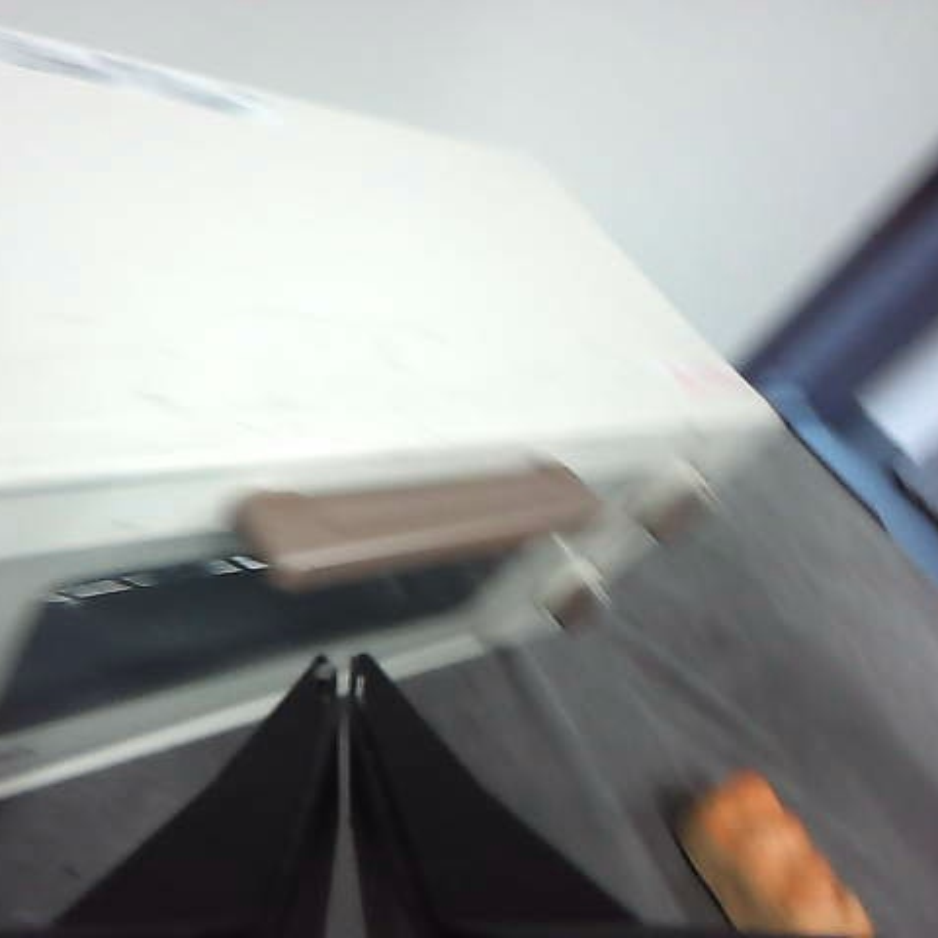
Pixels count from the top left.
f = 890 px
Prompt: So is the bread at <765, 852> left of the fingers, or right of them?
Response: right

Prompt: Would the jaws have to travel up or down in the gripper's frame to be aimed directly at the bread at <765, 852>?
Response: down

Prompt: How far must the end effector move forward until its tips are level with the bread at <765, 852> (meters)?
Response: 0.248

